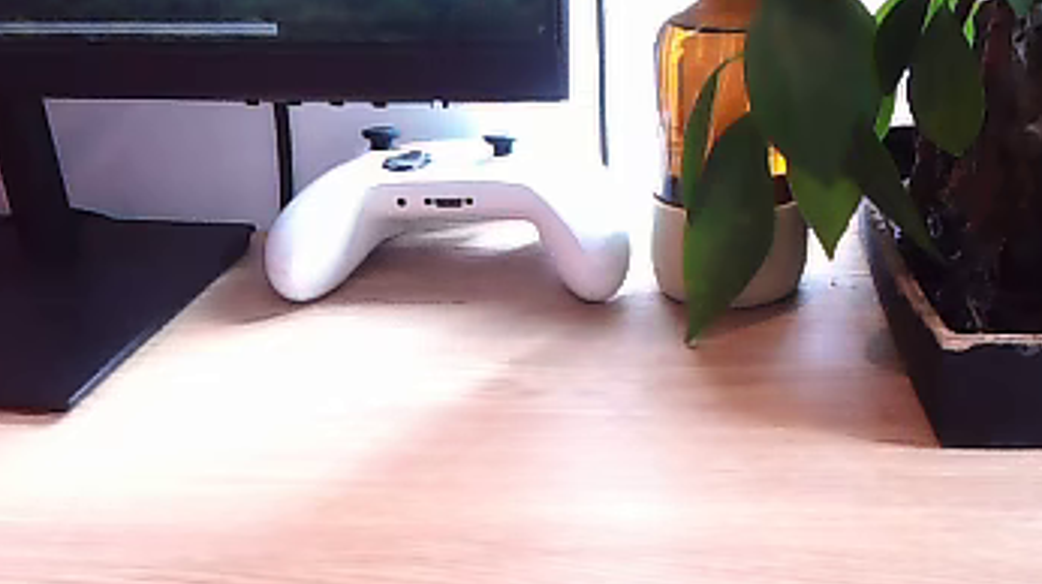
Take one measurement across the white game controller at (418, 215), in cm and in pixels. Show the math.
Real size ≈ 14.5 cm
Endpoints: (281, 215), (618, 215)
Size in the image = 618 - 281 = 337 px
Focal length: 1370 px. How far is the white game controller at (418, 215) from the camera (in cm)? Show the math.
Depth = focal length × real size / size in the image = 1370 × 14.5 / 337 = 58.9 cm
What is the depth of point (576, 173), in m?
0.574
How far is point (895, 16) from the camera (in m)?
0.435
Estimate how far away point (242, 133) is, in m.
0.651
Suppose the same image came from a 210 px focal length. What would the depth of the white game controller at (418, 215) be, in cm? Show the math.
Depth = focal length × real size / size in the image = 210 × 14.5 / 337 = 9.0 cm
